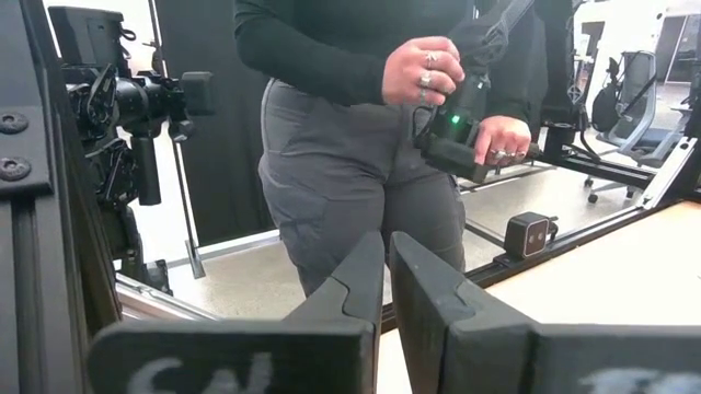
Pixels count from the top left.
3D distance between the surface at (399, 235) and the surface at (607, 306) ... 36.1 cm
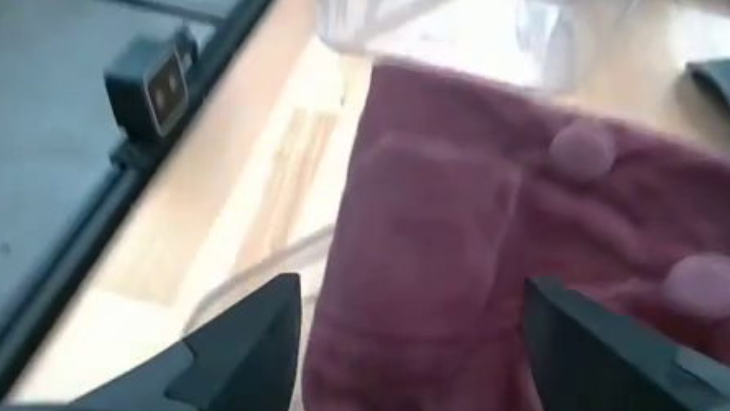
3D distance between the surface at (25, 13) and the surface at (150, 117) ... 213.4 cm
